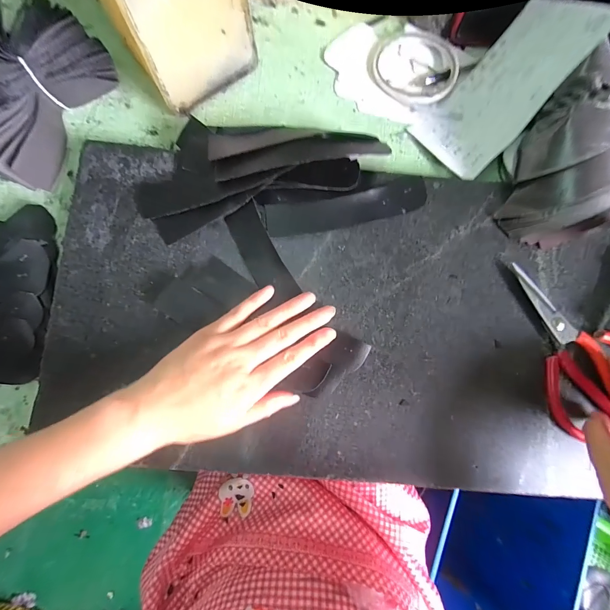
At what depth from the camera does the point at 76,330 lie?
281 mm

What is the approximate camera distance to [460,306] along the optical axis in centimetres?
30.1

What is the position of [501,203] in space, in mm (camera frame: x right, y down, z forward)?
(200, -103, 316)

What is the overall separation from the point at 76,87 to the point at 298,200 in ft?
0.844

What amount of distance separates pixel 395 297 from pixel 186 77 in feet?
1.001

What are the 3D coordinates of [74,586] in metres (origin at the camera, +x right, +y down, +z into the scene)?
(-0.678, 0.829, 0.912)

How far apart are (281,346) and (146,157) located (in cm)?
23.0

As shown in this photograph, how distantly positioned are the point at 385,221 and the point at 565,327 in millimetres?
196

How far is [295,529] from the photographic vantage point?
33.5cm

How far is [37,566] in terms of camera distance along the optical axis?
919 millimetres

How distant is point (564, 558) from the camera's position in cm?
55.9

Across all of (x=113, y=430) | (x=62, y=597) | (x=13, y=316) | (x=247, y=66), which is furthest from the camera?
(x=62, y=597)

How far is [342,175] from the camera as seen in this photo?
31.0cm

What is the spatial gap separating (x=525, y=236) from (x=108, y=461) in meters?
0.406

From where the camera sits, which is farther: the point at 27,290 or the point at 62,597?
the point at 62,597

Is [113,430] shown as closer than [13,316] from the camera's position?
Yes

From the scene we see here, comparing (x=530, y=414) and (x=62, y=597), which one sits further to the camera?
(x=62, y=597)

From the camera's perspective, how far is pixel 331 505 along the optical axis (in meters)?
0.348

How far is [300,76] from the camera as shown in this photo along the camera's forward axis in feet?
1.159

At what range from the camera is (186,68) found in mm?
307

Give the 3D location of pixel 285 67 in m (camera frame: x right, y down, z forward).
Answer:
(-0.022, -0.271, 0.353)

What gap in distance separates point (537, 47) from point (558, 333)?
28.3 centimetres

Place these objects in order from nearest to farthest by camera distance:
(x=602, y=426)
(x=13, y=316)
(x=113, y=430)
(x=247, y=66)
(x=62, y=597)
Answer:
(x=113, y=430)
(x=602, y=426)
(x=13, y=316)
(x=247, y=66)
(x=62, y=597)
